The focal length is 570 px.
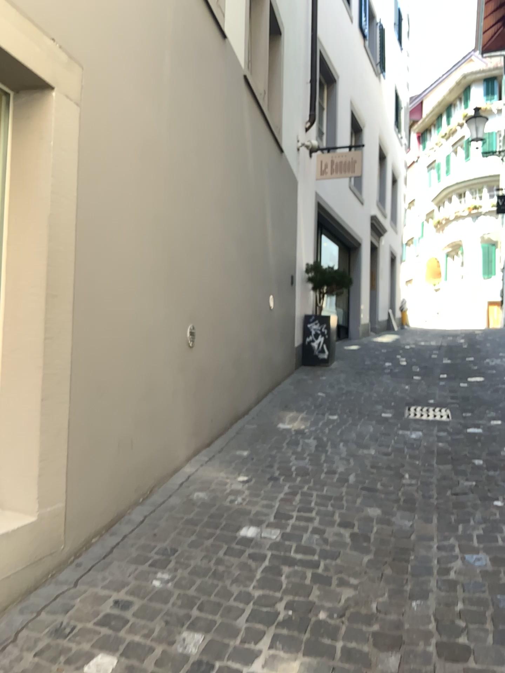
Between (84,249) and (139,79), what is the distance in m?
1.07

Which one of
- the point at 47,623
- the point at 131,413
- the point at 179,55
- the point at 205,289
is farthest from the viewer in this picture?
the point at 205,289

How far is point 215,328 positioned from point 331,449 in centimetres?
127

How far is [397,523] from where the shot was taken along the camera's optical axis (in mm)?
2855

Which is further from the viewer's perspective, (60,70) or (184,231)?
(184,231)

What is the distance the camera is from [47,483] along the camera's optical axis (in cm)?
229

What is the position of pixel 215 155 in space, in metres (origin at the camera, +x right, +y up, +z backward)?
(-0.29, 1.38, -4.35)

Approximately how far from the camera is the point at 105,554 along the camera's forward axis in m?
2.49

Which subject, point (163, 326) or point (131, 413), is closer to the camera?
point (131, 413)

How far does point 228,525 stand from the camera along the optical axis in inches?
111

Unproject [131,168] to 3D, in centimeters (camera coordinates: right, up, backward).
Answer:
(-63, 86, -293)

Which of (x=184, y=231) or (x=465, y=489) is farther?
(x=184, y=231)

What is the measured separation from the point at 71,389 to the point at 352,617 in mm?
1454

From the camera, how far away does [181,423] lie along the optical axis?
3.69 meters

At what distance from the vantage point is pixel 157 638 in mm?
1942

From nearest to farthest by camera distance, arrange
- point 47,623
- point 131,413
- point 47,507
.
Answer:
point 47,623 → point 47,507 → point 131,413

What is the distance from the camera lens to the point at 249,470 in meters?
3.64

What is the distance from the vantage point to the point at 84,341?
2.56 meters

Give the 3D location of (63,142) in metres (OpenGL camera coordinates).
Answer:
(-0.79, 0.80, -2.37)

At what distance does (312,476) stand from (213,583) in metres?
1.38

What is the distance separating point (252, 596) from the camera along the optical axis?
2.19m

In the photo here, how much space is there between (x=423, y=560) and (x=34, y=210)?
2217mm

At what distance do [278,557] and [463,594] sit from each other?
762mm
